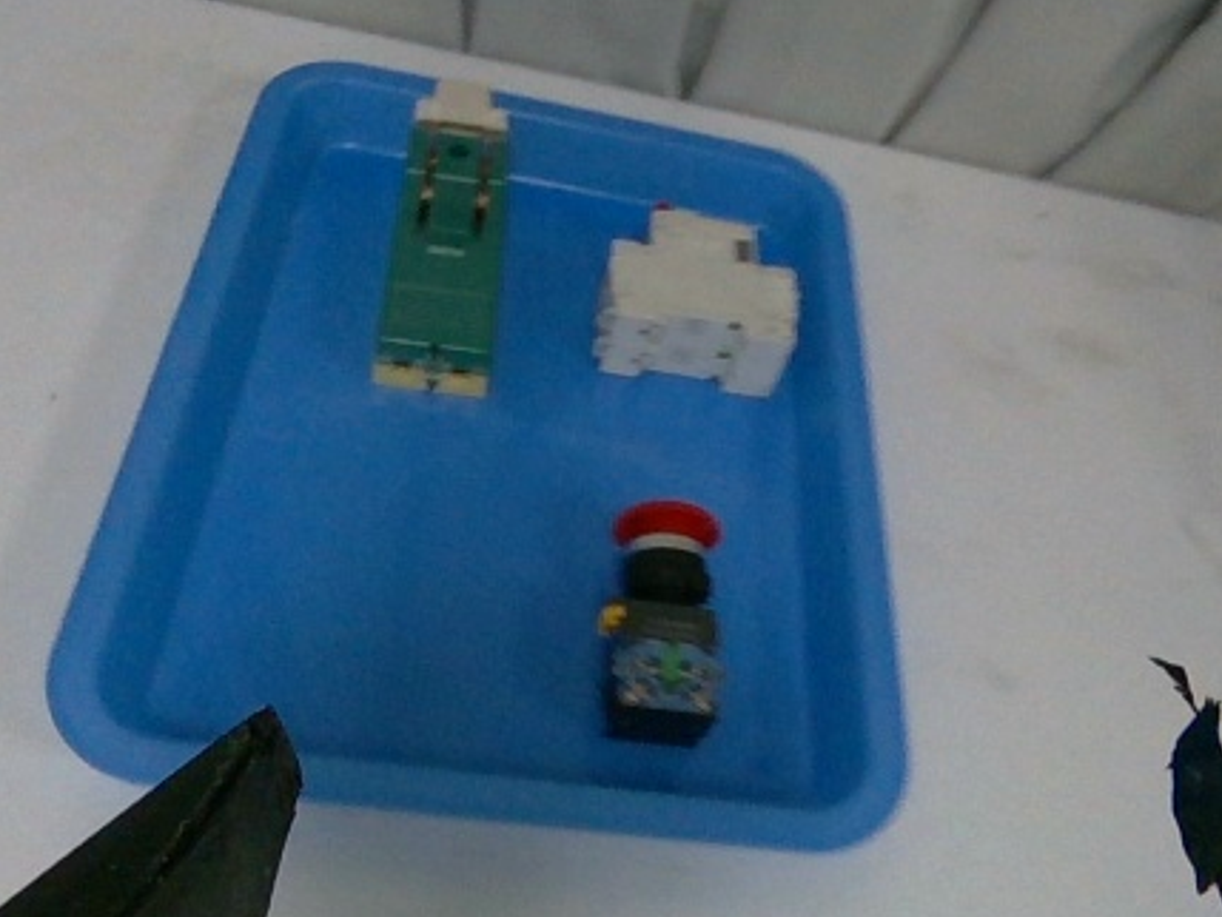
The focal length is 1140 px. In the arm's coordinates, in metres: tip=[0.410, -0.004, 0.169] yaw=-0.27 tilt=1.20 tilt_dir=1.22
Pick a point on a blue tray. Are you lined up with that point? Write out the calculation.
Blue tray: pixel (178, 616)
Where the gripper would land, going straight down: below the image
Error right in the image ≈ -0.106 m
Error up in the image ≈ 0.149 m
Image right, in the arm's axes = (cos(yaw), sin(yaw)) = (cos(-0.27), sin(-0.27)) = (0.964, -0.267)
Image up, in the arm's axes = (-sin(yaw), cos(yaw)) = (0.267, 0.964)
Move = error right × image right + error up × image up = -0.106 × (0.964, -0.267) + 0.149 × (0.267, 0.964) = (-0.062, 0.172) m
New position = tip + move = (0.410, -0.004) + (-0.062, 0.172) = (0.348, 0.168) m
Distance to move = √((-0.062)² + 0.172²) = 0.183 m
Lined up (within 0.02 m)? 0.183 ≥ 0.02, so no
